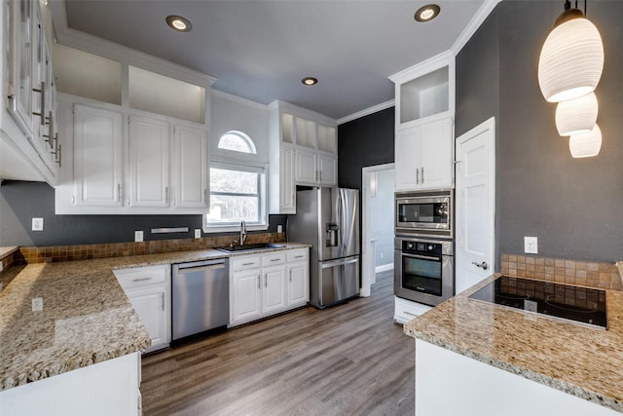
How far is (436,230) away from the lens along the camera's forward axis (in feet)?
9.53

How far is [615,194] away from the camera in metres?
1.51

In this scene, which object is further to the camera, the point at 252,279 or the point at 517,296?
the point at 252,279

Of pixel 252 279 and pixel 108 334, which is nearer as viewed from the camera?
pixel 108 334

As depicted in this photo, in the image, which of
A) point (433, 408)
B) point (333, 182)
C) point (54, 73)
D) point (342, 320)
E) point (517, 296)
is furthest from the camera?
point (333, 182)

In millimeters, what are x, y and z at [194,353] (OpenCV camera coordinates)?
(-1126, 1392, 2604)

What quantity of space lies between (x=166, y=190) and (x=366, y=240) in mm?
2864

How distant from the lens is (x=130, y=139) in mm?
2682

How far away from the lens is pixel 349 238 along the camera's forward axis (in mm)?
4109

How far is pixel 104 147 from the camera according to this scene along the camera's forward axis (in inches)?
100

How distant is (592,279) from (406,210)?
177 centimetres

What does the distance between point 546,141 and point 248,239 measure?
10.9 ft

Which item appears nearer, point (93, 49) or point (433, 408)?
point (433, 408)

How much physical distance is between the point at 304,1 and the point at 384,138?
92.7 inches

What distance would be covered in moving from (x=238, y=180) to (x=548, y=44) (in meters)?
3.47

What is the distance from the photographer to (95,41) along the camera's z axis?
8.18ft

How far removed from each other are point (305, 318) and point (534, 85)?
125 inches

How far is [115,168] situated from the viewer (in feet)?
8.48

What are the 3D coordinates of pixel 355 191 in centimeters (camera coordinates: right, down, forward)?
(68, -25, 416)

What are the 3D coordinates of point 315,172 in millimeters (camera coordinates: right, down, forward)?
(70, -564, 4363)

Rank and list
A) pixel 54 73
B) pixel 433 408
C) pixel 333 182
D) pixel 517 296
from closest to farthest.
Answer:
pixel 433 408
pixel 517 296
pixel 54 73
pixel 333 182

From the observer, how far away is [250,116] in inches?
155

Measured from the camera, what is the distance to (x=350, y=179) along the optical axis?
14.8 ft
